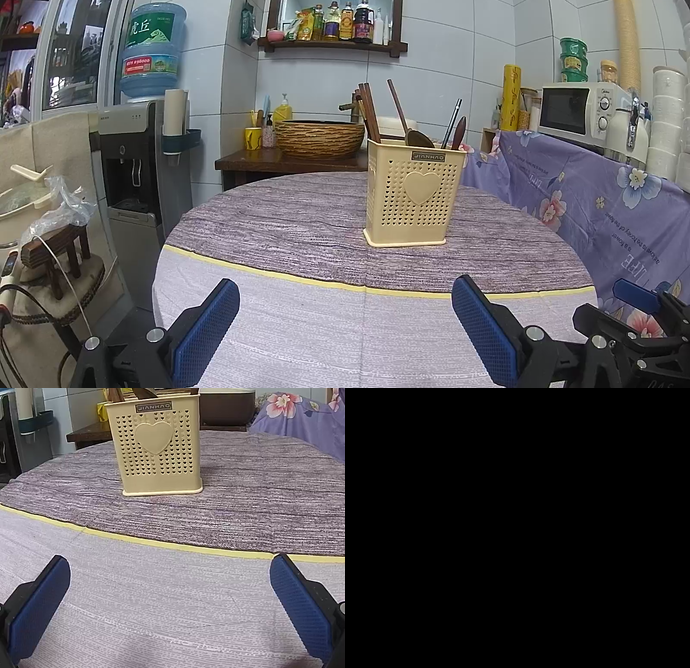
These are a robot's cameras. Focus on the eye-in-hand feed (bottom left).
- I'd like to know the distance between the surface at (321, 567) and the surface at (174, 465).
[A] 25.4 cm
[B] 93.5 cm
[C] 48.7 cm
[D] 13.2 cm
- A
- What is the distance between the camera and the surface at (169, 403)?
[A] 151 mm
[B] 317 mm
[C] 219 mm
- B
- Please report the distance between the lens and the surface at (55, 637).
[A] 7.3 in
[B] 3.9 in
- A
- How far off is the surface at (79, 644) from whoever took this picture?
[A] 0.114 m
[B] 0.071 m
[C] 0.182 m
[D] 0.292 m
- C
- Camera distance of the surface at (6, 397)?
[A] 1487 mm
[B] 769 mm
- B
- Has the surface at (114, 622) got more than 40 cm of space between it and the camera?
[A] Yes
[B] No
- B
